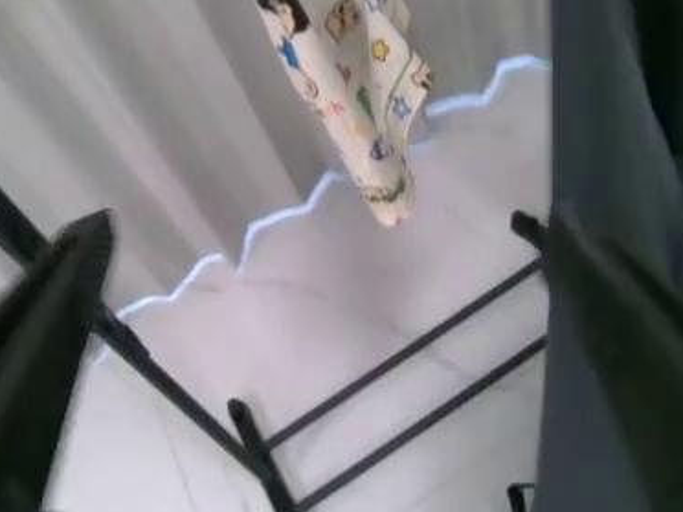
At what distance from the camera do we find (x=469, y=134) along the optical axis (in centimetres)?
151.1

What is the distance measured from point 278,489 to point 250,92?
80.4 cm

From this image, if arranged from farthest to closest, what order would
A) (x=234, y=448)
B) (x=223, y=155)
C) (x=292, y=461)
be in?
(x=223, y=155)
(x=292, y=461)
(x=234, y=448)

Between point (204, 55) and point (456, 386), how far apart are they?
80.8 cm

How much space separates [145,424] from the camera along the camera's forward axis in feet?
3.994

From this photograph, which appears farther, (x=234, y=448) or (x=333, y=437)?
(x=333, y=437)

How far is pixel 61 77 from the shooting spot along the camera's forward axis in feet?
3.518

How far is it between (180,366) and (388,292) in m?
0.486

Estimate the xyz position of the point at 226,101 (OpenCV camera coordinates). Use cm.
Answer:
(-24.9, -33.3, 126.3)

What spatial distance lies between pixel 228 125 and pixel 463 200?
21.83 inches

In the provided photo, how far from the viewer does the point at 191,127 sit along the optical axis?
4.149 ft

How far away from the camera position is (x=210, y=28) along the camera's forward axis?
3.772 feet

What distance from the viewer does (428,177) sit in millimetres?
1452

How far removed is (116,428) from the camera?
4.034 feet

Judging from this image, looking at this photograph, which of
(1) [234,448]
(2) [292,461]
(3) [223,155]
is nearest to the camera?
(1) [234,448]

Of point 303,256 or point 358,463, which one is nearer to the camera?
point 358,463

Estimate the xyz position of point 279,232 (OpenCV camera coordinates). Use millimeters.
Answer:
(-156, -57, 1481)

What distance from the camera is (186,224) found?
54.54 inches

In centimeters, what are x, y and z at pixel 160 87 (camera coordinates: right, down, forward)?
(-37.1, -34.5, 118.0)

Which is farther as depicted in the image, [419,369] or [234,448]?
[419,369]

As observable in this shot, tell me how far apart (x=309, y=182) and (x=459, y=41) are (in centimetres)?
50.3

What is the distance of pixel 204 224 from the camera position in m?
1.403

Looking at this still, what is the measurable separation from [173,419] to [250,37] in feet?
2.665
